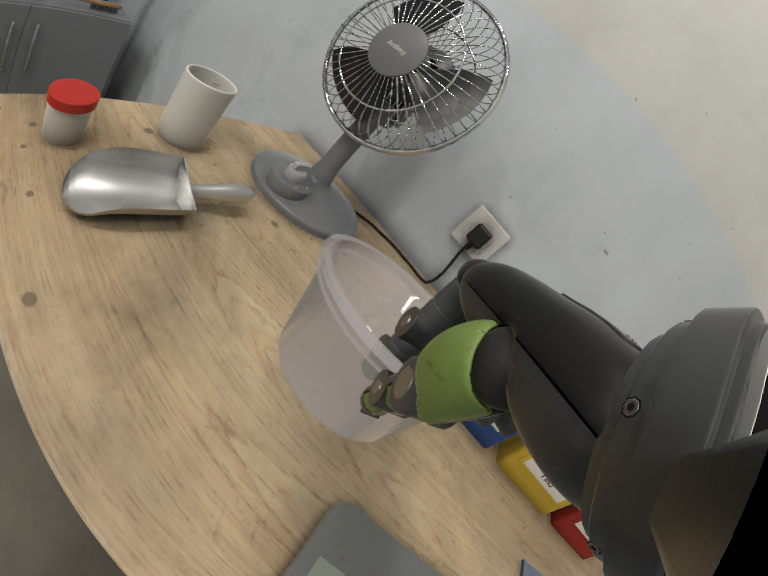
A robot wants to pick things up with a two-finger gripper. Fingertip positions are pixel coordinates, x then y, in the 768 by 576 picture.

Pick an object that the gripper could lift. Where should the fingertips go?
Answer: [[34, 110], [100, 122]]

